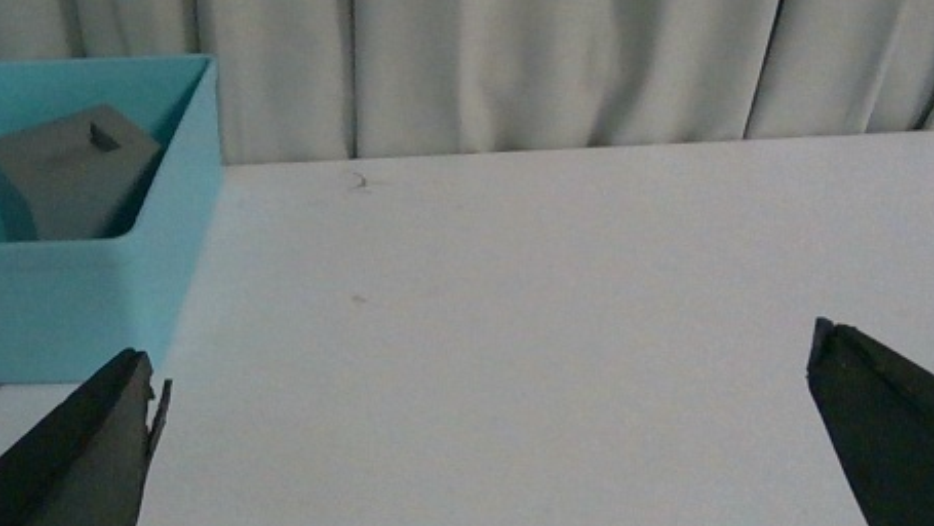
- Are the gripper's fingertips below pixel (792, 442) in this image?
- no
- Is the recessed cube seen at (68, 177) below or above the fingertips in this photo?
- above
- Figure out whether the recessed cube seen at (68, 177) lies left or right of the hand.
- left
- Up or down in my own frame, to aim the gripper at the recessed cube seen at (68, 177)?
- down
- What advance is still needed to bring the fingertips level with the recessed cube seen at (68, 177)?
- 0.348 m
